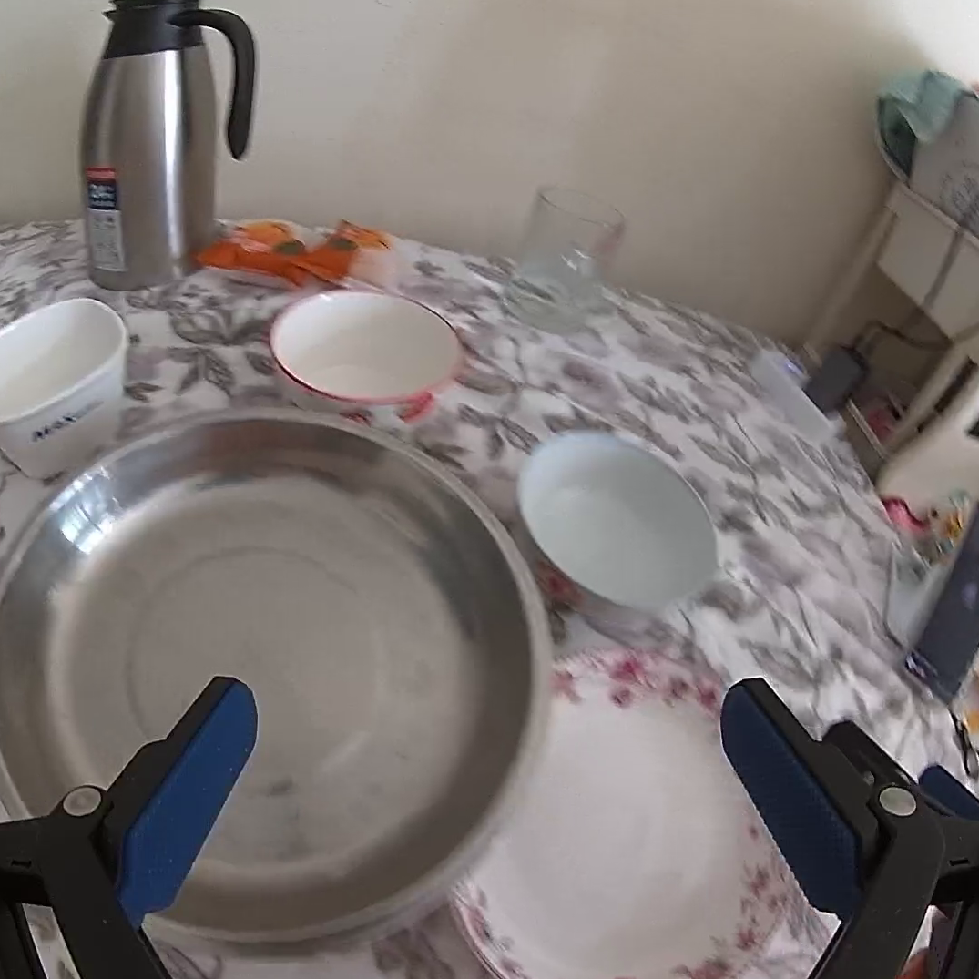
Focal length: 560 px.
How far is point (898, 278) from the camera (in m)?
0.49
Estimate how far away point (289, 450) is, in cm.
26.2
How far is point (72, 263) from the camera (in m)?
0.40
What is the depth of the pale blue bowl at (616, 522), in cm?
30.9
